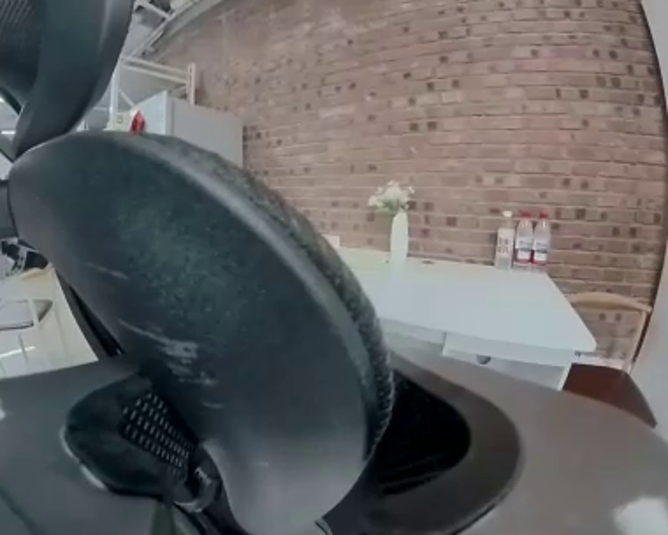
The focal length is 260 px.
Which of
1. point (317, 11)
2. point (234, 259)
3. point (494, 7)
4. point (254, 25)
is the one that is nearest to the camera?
point (234, 259)

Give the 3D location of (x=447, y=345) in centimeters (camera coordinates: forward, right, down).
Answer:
(69.7, 29.9, 20.9)

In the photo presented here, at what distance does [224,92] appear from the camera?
1490 mm

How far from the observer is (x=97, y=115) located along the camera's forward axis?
1684 mm

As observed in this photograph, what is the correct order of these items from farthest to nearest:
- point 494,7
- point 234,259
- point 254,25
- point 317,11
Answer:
point 254,25 → point 317,11 → point 494,7 → point 234,259

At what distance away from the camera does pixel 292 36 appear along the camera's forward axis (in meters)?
1.176

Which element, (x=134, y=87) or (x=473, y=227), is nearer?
(x=473, y=227)

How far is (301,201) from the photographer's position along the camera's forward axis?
1.447 m

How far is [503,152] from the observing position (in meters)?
0.974

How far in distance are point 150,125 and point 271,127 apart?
698 millimetres

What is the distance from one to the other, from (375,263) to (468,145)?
0.647m

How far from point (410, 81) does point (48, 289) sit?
2468 mm

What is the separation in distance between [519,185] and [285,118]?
4.037 feet

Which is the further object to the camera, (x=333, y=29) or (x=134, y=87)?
(x=134, y=87)

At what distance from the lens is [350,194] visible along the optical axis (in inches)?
51.77

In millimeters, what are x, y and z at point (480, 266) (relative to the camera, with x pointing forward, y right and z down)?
(1108, 629, 11)

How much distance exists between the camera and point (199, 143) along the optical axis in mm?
1159

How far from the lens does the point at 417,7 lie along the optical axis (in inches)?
35.16

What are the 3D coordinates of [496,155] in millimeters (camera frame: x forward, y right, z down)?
(991, 698, -435)

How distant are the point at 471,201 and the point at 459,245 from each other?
198mm

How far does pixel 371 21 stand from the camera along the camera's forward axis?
99.5 cm

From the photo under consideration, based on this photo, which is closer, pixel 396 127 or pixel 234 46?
pixel 396 127

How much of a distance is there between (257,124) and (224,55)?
680 millimetres
